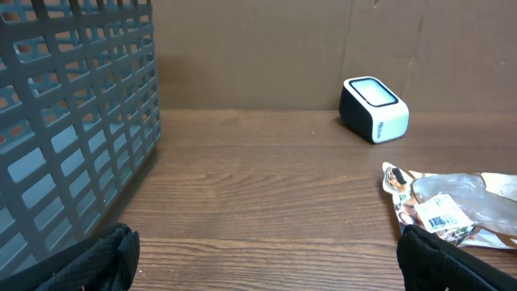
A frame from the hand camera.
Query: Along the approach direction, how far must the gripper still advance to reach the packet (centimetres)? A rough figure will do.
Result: 16
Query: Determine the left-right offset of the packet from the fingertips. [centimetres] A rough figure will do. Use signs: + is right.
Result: 23
